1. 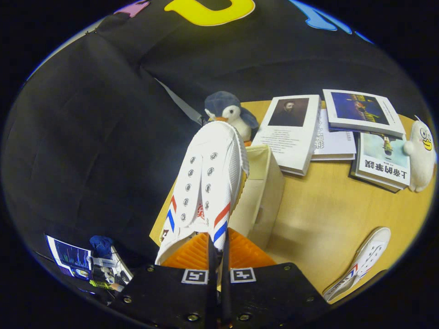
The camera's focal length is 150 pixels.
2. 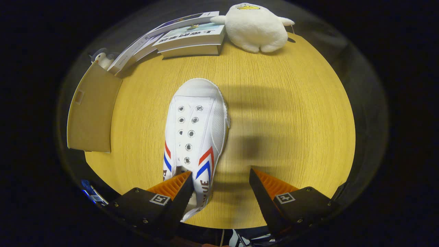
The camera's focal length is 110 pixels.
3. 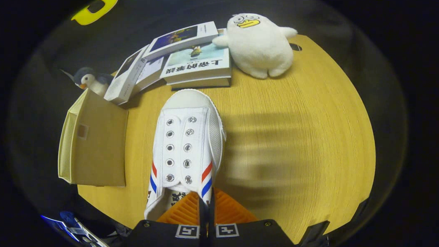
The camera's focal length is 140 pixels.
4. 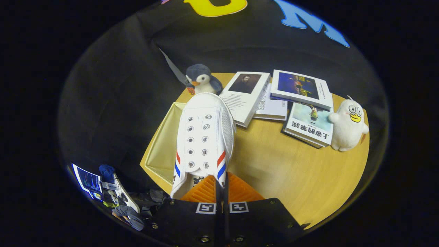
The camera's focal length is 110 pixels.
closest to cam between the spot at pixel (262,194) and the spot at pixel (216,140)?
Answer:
Depth-wise, of the spot at pixel (262,194) and the spot at pixel (216,140), the nearer is the spot at pixel (216,140).
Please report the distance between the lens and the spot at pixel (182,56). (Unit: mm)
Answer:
The spot at pixel (182,56) sits 729 mm from the camera.
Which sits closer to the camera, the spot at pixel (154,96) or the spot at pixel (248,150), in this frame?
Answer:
Comparing the spot at pixel (154,96) with the spot at pixel (248,150), the nearer to the camera is the spot at pixel (248,150).
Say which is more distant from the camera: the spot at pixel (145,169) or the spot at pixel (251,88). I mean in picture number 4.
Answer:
Between the spot at pixel (145,169) and the spot at pixel (251,88), the greater distance from the camera belongs to the spot at pixel (145,169).
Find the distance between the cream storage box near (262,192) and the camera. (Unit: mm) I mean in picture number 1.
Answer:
In camera coordinates, the cream storage box near (262,192) has a depth of 224 mm.
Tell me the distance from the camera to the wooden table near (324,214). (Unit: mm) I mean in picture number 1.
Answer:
The scene depth at the wooden table near (324,214) is 273 mm.
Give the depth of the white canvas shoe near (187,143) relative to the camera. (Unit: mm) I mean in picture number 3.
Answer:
The photo places the white canvas shoe near (187,143) at a depth of 132 mm.
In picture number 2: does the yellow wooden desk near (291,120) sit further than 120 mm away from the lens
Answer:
yes
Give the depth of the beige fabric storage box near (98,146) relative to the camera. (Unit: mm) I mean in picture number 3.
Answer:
The scene depth at the beige fabric storage box near (98,146) is 230 mm.
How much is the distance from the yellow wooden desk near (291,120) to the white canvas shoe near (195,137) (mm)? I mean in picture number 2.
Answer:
Going straight from the yellow wooden desk near (291,120) to the white canvas shoe near (195,137) covers 163 mm.
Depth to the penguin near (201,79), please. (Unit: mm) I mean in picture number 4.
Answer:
The penguin near (201,79) has a depth from the camera of 401 mm.
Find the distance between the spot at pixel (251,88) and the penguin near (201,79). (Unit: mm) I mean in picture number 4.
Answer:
The spot at pixel (251,88) and the penguin near (201,79) sit about 193 mm from each other.
